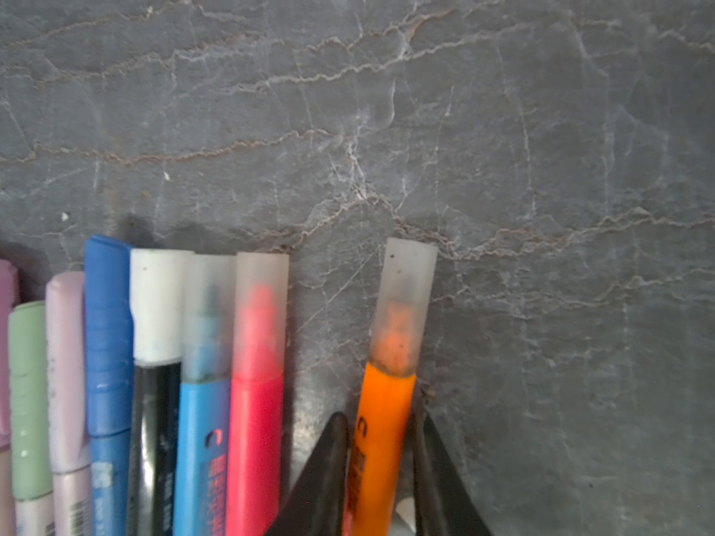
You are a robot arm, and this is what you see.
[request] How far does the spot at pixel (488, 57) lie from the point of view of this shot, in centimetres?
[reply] 8.8 cm
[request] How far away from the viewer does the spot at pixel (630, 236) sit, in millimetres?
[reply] 85 mm
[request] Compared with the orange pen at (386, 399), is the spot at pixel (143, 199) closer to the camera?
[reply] no
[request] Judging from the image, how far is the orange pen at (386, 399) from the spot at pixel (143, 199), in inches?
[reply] 4.0 in
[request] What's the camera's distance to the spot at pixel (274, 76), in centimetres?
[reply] 9.8 cm
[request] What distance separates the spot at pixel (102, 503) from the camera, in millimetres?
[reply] 101 mm
